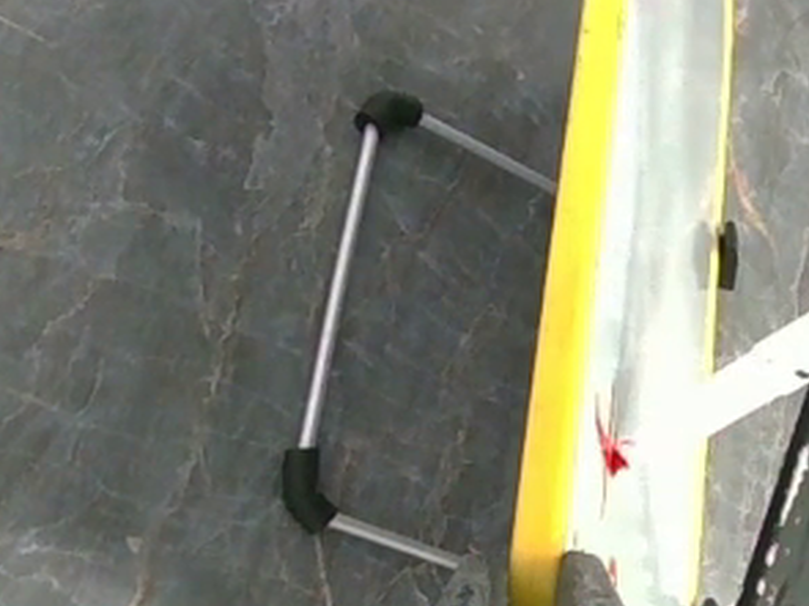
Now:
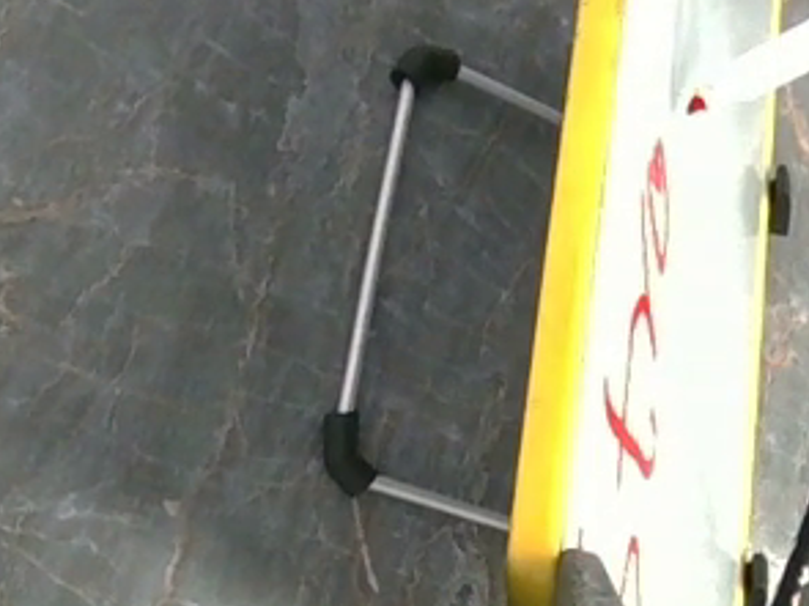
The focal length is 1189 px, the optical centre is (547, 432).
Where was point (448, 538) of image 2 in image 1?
[408, 579]
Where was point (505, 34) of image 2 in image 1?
[465, 85]
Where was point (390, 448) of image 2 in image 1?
[352, 487]
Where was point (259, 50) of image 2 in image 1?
[227, 90]
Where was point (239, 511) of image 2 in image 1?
[203, 549]
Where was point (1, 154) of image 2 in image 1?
out of view
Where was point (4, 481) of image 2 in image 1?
out of view
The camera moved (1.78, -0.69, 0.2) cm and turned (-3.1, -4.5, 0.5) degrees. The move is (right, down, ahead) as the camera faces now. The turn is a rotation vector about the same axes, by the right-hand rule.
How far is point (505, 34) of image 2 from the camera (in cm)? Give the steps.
Same point in image 1: (465, 85)
Lens distortion: small
Corrected for the turn = (465, 85) rotated by (3.1, 4.5, -0.5) degrees = (555, 15)
Disparity in x = 555 − 505 = 50 px
Pixels from centre = 555 − 547 = 8 px
Depth = (focal length × move right − pixels from centre × move ahead) ÷ disparity = (1189 × 1.78 − 8 × 0.2) ÷ 50 = (2116.42 − 1.6) ÷ 50 = 2114.82 ÷ 50 = 42.3 cm
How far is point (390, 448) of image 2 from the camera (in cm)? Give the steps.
Same point in image 1: (352, 487)
Lens distortion: small
Corrected for the turn = (352, 487) rotated by (3.1, 4.5, -0.5) degrees = (447, 424)
Disparity in x = 447 − 390 = 57 px
Pixels from centre = 447 − 547 = -100 px
Depth = (focal length × move right − pixels from centre × move ahead) ÷ disparity = (1189 × 1.78 − (-100) × 0.2) ÷ 57 = (2116.42 − (-20)) ÷ 57 = 2136.42 ÷ 57 = 37.5 cm
